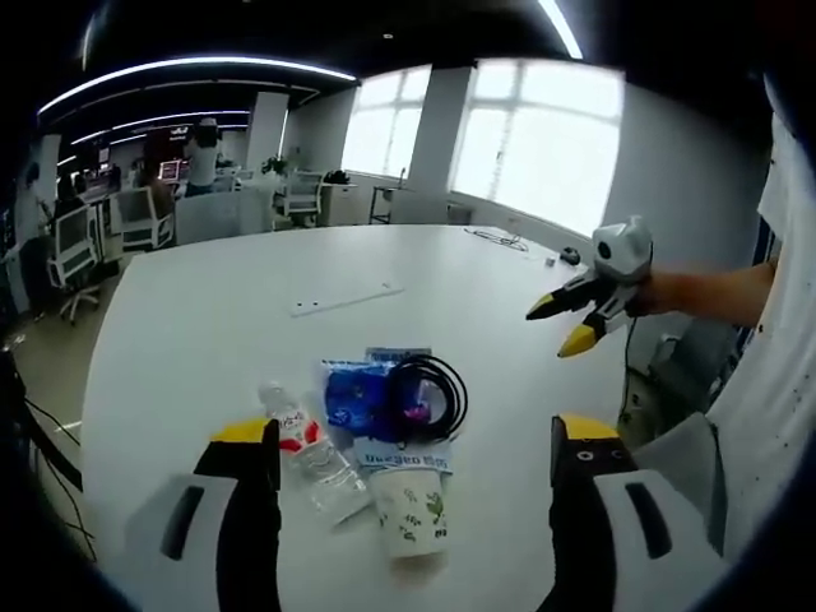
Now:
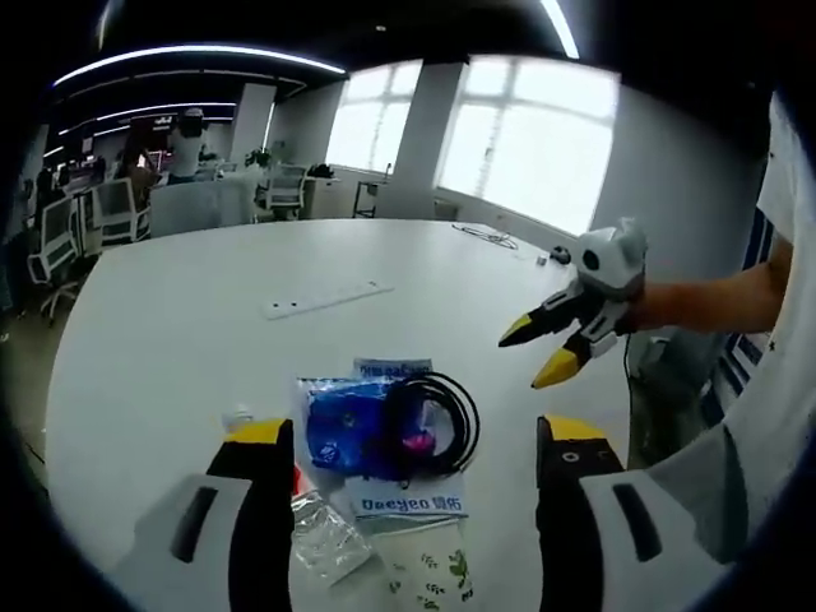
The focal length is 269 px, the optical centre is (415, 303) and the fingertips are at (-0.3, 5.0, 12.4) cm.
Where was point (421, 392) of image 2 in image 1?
[418, 372]
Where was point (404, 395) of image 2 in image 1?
[404, 375]
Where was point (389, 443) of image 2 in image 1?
[391, 412]
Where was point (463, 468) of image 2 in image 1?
[453, 436]
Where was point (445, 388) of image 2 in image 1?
[439, 370]
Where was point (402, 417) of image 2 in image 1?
[402, 392]
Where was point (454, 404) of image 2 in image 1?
[447, 384]
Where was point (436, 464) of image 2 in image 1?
[430, 431]
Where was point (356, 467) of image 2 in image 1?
[363, 428]
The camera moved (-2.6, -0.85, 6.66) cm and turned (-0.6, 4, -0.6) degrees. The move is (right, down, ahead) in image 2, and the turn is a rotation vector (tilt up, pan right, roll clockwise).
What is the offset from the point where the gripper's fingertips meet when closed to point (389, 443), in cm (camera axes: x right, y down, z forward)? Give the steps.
Match in image 1: (391, 412)
Lens distortion: too large to triangulate
Depth by eye ≈ 21.8 cm
Right of the camera ≈ -2.4 cm
Down from the camera ≈ 12.6 cm
From the fingertips = (right, down, depth) - fingertips = (-2.4, 12.6, 21.8) - (-0.3, 5.0, 12.4) = (-2.1, 7.6, 9.4) cm
Between the fingers? no
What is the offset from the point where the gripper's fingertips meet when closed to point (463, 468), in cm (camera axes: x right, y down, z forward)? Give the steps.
Match in image 1: (453, 436)
Lens distortion: too large to triangulate
Depth by eye ≈ 24.2 cm
Right of the camera ≈ 5.0 cm
Down from the camera ≈ 17.4 cm
From the fingertips = (right, down, depth) - fingertips = (5.0, 17.4, 24.2) - (-0.3, 5.0, 12.4) = (5.3, 12.4, 11.8) cm
Between the fingers? no
